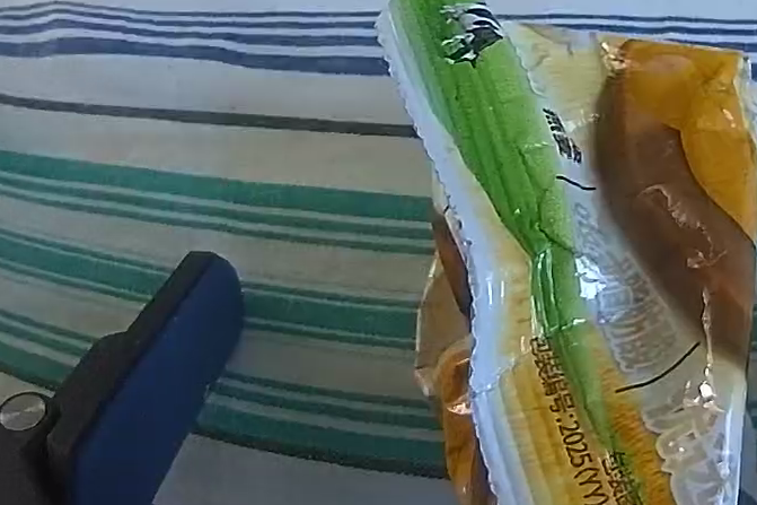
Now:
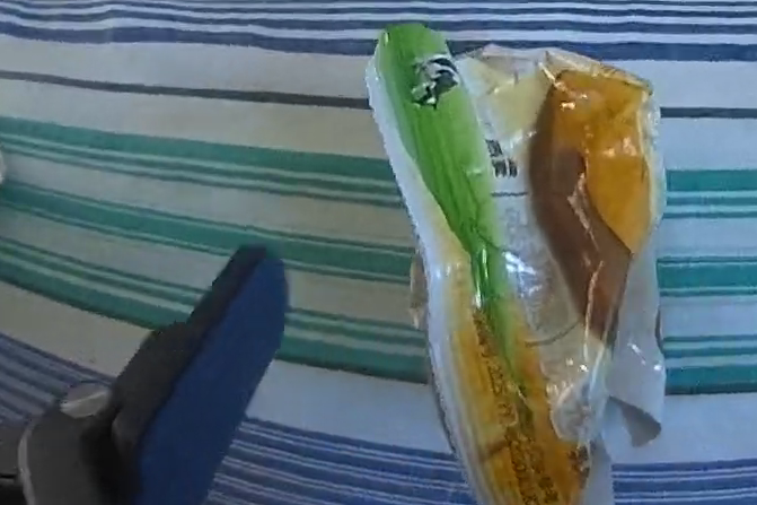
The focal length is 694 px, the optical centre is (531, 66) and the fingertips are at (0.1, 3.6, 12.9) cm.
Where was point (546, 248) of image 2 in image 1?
[630, 257]
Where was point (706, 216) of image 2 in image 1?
out of view
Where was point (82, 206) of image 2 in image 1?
out of view
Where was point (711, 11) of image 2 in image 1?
out of view
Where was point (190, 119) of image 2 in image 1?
[136, 143]
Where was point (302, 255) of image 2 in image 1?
[269, 311]
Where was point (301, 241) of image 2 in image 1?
[268, 292]
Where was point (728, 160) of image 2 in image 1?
out of view
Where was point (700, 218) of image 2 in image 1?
out of view
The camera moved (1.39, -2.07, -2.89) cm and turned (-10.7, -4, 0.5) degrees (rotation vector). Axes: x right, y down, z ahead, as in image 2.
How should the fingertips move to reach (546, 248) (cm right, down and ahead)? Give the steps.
Match in image 1: (630, 257)
Lens distortion: small
Without the rotation = (630, 257) rotated by (10.7, 4, -0.5) degrees = (677, 123)
Parallax in x = 677 - 546 = 131 px
Pixels from centre = 677 - 531 = 146 px
Depth = (focal length * move right - pixels from centre * move ahead) / parallax = (694 * 1.39 - 146 * (-2.89)) / 131 = (964.66 - (-421.94)) / 131 = 1386.6 / 131 = 10.6 cm
Right of the camera = (x - centre x) * depth / focal length = (546 - 531) * 10.6 / 694 = 0.2 cm
Down from the camera = (y - centre y) * depth / focal length = (248 - 66) * 10.6 / 694 = 2.8 cm
Offset = (right, down, depth) - fingertips = (0.2, 2.8, 10.6) - (0.1, 3.6, 12.9) = (0.1, -0.8, -2.3) cm
Is that point where the fingertips would close? maybe
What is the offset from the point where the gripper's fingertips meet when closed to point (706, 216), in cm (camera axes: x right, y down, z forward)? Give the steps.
Match in image 1: out of view, so can't triangulate
Depth by eye ~ 14.1 cm
Right of the camera ~ 3.7 cm
Down from the camera ~ 3.2 cm
Offset = (right, down, depth) - fingertips = (3.7, 3.2, 14.1) - (0.1, 3.6, 12.9) = (3.6, -0.4, 1.2) cm
Is that point where the fingertips would close? maybe
